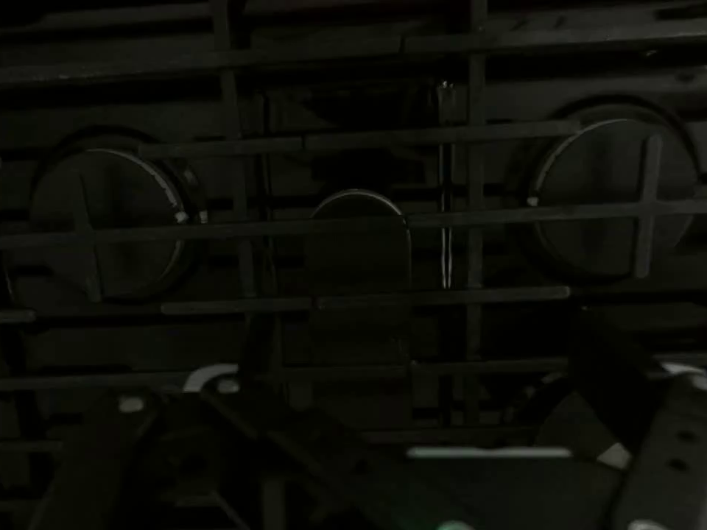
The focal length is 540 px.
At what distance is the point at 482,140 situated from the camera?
328mm

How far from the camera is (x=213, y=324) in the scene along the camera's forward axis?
39.7cm

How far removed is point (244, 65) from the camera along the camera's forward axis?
0.309 metres

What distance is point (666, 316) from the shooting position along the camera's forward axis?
1.302 ft

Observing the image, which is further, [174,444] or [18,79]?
[18,79]

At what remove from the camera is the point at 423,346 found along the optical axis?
0.398 meters

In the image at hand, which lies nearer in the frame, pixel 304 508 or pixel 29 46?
pixel 304 508

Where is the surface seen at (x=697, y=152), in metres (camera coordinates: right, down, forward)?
(0.223, -0.073, 0.365)

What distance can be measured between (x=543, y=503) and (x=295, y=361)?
317 millimetres

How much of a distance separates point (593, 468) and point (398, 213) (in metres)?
0.278

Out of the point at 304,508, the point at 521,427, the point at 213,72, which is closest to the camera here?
the point at 304,508

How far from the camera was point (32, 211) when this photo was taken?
0.356 metres

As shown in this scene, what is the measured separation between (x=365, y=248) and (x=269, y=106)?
0.115m

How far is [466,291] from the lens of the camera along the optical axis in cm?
34.8

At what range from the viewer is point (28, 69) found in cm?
31.8

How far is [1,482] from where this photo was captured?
16.96 inches

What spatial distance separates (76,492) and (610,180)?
0.350 m

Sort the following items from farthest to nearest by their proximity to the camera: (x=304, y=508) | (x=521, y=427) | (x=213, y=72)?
1. (x=521, y=427)
2. (x=213, y=72)
3. (x=304, y=508)

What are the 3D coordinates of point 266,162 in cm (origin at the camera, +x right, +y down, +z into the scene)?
(-5.7, -6.8, 35.3)

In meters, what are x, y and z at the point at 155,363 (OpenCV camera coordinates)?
(-0.155, 0.077, 0.412)

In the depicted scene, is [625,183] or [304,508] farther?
[625,183]

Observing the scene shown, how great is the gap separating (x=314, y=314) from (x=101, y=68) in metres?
0.208

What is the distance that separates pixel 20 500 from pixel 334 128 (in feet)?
1.239
